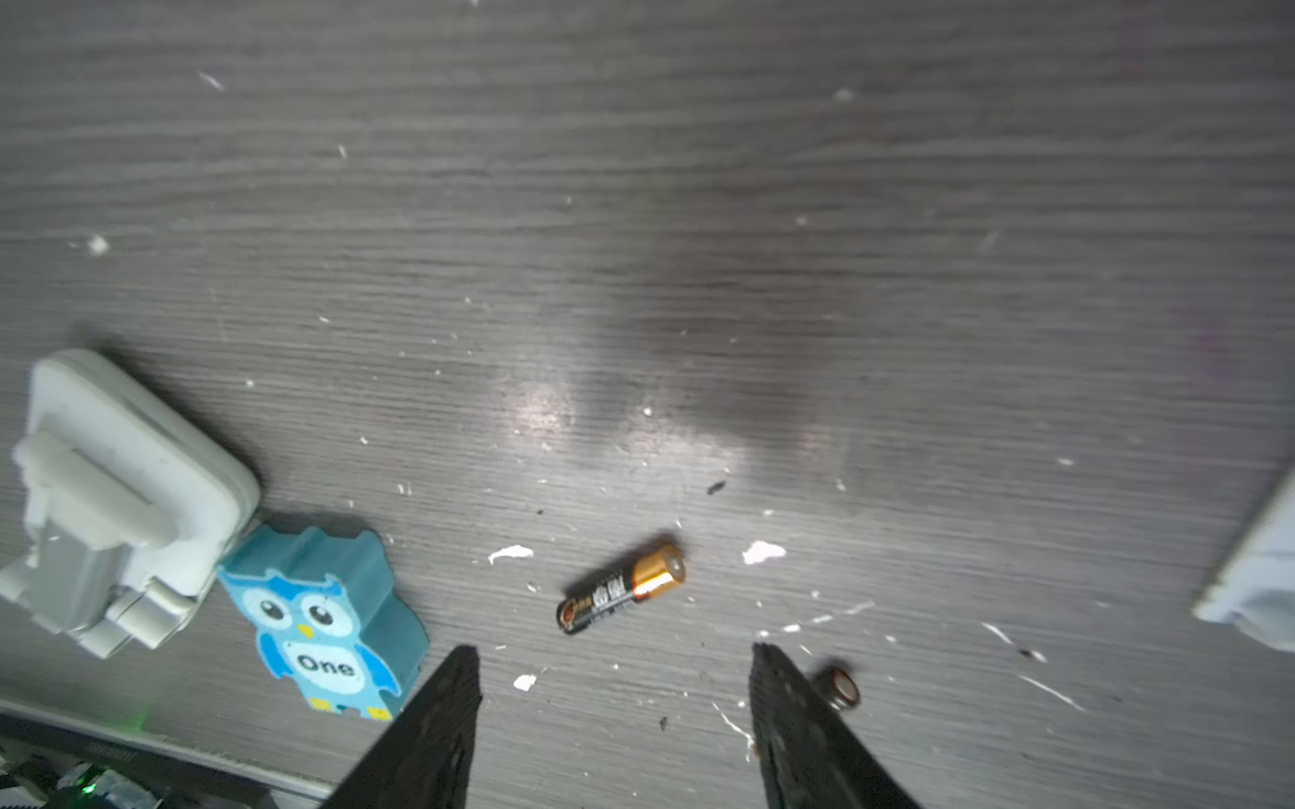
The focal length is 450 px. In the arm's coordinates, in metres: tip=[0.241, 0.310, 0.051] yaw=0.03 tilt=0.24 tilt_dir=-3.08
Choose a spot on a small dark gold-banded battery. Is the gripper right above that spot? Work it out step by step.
Small dark gold-banded battery: pixel (654, 574)
Where the gripper would land: (646, 534)
Error right in the picture: about 0.004 m
Error up in the picture: about -0.006 m
Picture right, in the arm's axes = (cos(yaw), sin(yaw)) = (cos(0.03), sin(0.03)) = (1.000, 0.030)
Picture up, in the arm's axes = (-sin(yaw), cos(yaw)) = (-0.030, 1.000)
Move = error right * picture right + error up * picture up = 0.004 * (1.000, 0.030) + (-0.006) * (-0.030, 1.000) = (0.004, -0.006) m
Goal = tip + move = (0.241, 0.310) + (0.004, -0.006) = (0.245, 0.304) m
Distance to move = sqrt(0.004^2 + (-0.006)^2) = 0.007 m
Lined up (within 0.02 m)? 0.007 < 0.02, so yes
